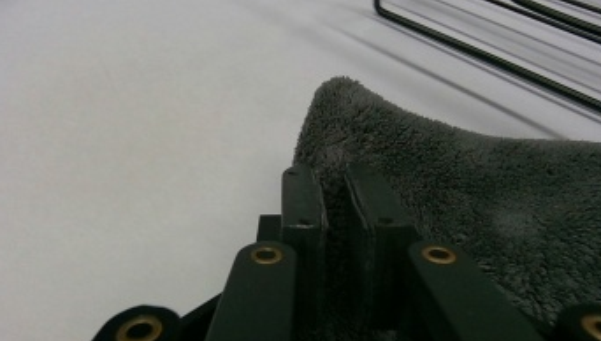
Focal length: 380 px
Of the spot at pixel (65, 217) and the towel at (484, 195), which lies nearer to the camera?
It looks like the towel at (484, 195) is nearer.
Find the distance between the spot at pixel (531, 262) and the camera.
Depth: 9.5 cm.
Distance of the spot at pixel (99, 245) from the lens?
The spot at pixel (99, 245) sits about 16.3 cm away.
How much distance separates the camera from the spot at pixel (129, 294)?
15.0 cm or so.
